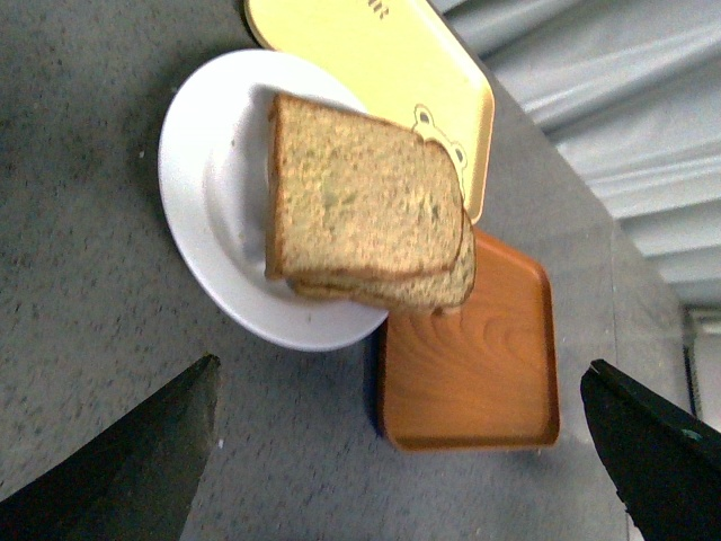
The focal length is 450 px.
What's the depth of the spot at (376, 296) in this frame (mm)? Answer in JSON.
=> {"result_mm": 301}
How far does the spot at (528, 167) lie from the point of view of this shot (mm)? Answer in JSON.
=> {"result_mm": 624}
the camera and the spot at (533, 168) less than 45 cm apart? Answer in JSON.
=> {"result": false}
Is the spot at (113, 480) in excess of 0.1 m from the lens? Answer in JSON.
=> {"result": false}
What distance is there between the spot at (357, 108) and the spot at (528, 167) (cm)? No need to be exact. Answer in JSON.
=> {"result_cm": 37}
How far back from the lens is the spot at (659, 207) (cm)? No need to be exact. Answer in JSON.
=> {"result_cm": 81}
